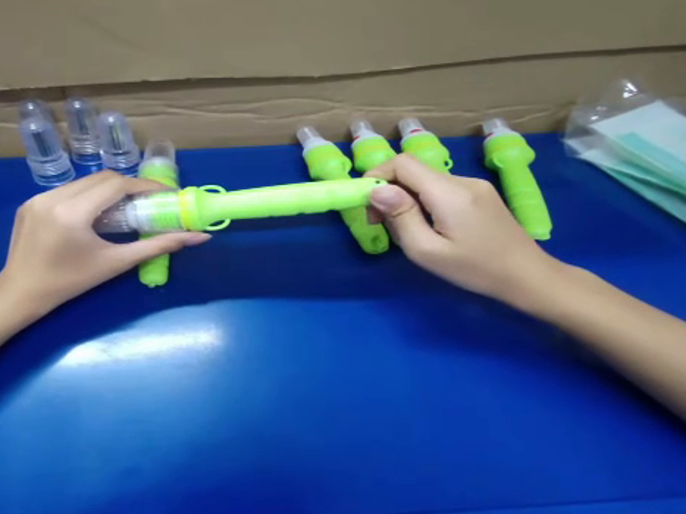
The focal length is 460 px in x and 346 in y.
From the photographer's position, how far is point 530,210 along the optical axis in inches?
16.41

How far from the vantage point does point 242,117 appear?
424 mm

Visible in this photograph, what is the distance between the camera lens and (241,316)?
303 millimetres

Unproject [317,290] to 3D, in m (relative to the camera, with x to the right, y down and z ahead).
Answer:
(-0.018, 0.030, 0.332)

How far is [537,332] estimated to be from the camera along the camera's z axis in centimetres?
34.1

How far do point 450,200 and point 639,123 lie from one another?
0.329 m

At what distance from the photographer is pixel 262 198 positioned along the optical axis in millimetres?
267

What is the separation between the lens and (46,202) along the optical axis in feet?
0.734

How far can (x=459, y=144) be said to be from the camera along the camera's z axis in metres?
0.530

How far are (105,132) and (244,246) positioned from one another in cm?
17.2

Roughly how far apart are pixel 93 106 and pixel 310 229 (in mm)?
236

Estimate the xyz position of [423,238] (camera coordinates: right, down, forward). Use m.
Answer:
(0.040, -0.014, 0.277)

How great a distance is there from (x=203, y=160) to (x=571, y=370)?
345mm

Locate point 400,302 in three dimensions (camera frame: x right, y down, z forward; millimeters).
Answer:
(35, 40, 337)

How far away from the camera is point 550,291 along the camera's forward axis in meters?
0.281

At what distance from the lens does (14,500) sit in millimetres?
199

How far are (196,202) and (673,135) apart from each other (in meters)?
0.431

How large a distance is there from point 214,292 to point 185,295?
0.067ft
